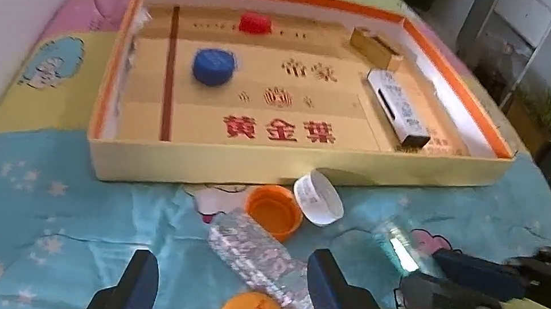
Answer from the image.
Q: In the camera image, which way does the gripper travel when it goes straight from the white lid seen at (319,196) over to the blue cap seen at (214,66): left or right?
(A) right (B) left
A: B
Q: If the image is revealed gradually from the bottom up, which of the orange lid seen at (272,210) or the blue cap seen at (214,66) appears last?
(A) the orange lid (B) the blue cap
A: B
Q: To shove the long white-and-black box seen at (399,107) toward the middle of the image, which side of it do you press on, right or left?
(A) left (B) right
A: B
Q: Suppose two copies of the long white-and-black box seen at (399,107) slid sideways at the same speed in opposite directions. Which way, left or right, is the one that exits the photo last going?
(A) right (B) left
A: B
